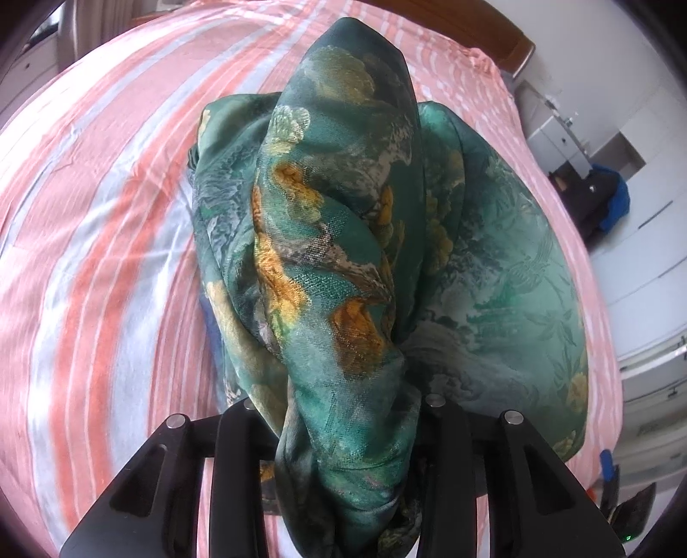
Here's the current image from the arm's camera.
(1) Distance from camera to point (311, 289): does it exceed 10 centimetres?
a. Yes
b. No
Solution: b.
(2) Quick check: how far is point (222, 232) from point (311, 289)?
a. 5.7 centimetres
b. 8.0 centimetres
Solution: a.
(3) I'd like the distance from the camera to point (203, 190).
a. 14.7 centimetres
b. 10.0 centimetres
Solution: b.
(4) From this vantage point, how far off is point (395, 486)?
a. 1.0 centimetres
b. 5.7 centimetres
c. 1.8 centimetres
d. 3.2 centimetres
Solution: b.
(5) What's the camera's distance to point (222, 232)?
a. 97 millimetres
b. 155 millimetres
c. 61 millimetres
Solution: a.
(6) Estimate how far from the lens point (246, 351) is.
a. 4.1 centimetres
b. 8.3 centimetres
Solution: b.
